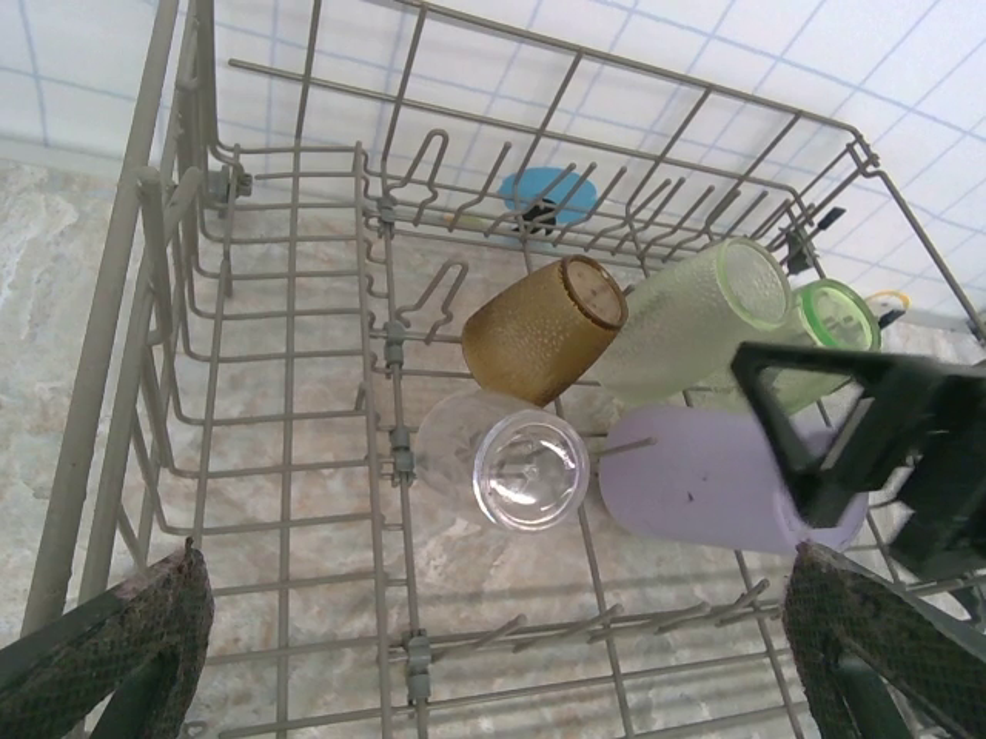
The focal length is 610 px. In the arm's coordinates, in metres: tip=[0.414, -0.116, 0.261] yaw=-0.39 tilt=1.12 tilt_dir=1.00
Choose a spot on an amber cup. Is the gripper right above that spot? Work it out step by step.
Amber cup: pixel (543, 331)
Going straight down, the gripper lands at: (312, 718)
Offset right in the picture ≈ 0.079 m
Offset up in the picture ≈ 0.176 m
Picture right, in the arm's axes = (cos(yaw), sin(yaw)) = (cos(-0.39), sin(-0.39)) = (0.925, -0.380)
Picture up, in the arm's axes = (-sin(yaw), cos(yaw)) = (0.380, 0.925)
Move = offset right × picture right + offset up × picture up = 0.079 × (0.925, -0.380) + 0.176 × (0.380, 0.925) = (0.140, 0.133) m
Goal = tip + move = (0.414, -0.116) + (0.140, 0.133) = (0.554, 0.017) m
Distance to move = √(0.140² + 0.133²) = 0.193 m
Lined up (within 0.02 m)? 0.193 ≥ 0.02, so no
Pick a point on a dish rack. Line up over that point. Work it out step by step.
Dish rack: pixel (385, 239)
Going straight down, the gripper lands at: (312, 718)
Offset right in the picture ≈ 0.000 m
Offset up in the picture ≈ 0.313 m
Picture right, in the arm's axes = (cos(yaw), sin(yaw)) = (cos(-0.39), sin(-0.39)) = (0.925, -0.380)
Picture up, in the arm's axes = (-sin(yaw), cos(yaw)) = (0.380, 0.925)
Move = offset right × picture right + offset up × picture up = 0.000 × (0.925, -0.380) + 0.313 × (0.380, 0.925) = (0.119, 0.290) m
Goal = tip + move = (0.414, -0.116) + (0.119, 0.290) = (0.533, 0.174) m
Distance to move = √(0.119² + 0.290²) = 0.313 m
Lined up before the move (within 0.02 m)? 0.313 ≥ 0.02, so no
